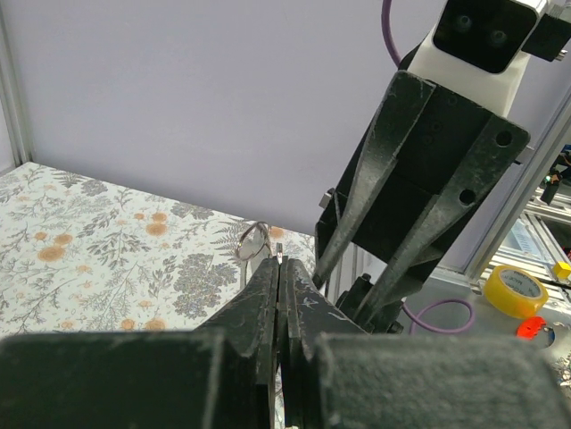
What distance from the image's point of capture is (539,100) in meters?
0.623

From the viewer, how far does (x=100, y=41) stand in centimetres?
71.1

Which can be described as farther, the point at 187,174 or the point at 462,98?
the point at 187,174

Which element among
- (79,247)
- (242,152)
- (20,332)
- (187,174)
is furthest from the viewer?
(187,174)

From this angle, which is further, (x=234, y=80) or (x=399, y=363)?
(x=234, y=80)

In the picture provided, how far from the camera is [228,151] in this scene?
778mm

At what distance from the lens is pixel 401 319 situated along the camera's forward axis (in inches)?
26.28

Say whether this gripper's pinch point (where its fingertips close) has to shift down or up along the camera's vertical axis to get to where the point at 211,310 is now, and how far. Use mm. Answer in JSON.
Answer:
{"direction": "down", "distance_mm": 132}

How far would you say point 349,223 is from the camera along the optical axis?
0.580ft

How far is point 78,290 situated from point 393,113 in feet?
1.877

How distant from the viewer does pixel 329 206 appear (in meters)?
0.233

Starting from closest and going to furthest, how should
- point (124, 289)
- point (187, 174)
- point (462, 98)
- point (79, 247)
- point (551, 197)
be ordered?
1. point (462, 98)
2. point (124, 289)
3. point (79, 247)
4. point (187, 174)
5. point (551, 197)

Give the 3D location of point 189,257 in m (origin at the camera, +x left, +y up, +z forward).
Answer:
(0.174, -0.079, 0.699)

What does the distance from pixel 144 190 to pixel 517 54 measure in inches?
31.61

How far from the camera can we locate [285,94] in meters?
0.698

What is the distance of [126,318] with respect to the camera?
1.855 feet

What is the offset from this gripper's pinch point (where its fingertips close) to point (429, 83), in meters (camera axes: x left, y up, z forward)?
(-0.071, 0.084, 0.038)

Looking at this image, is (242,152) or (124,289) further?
(242,152)

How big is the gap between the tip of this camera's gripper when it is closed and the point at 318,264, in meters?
0.028

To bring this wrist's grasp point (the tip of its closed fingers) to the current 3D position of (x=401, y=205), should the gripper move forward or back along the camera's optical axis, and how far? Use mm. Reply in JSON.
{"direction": "forward", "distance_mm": 67}

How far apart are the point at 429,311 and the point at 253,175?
429mm

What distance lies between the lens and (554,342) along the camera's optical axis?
26.41 inches

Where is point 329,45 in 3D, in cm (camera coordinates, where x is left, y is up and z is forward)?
(-7.4, 28.3, 64.1)

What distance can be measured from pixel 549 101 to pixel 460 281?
1.214 ft

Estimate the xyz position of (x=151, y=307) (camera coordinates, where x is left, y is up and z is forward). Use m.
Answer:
(0.207, -0.143, 0.592)

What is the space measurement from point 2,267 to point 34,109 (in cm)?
38.1

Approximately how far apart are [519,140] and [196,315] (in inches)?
20.57
